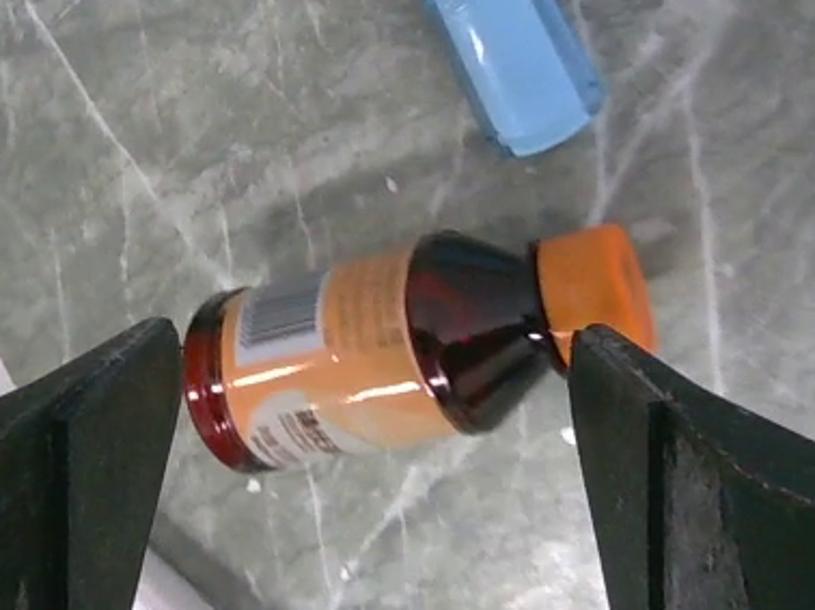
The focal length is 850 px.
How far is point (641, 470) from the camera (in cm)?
10.6
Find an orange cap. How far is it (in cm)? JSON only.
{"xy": [589, 268], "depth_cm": 16.3}
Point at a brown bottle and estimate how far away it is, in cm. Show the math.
Position in the image: (387, 352)
Endpoints: (400, 252), (433, 437)
Span in the image = sqrt((433 - 400)^2 + (437 - 252)^2) = 188 px
Real span: about 3.9 cm
Depth = focal length * real span / span in the image = 850 * 3.9 / 188 = 17.6 cm
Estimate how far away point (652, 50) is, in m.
0.18
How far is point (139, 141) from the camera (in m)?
0.23
